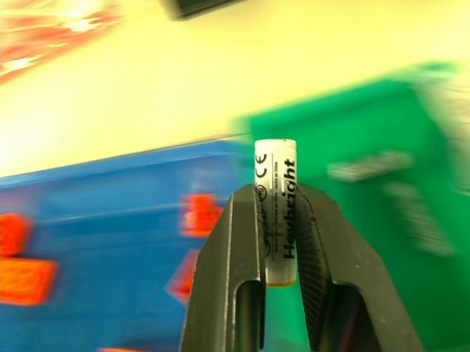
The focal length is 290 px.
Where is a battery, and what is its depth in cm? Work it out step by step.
Pixel: (275, 213)
Edge pixels: (276, 139), (276, 286)
Size in the image = 286 − 139 = 147 px
True size ≈ 4.6 cm
Depth = focal length × true size / size in the image = 290 × 4.6 / 147 = 9.1 cm
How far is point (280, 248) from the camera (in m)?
0.086
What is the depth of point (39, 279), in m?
0.224
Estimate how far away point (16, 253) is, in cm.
24.1
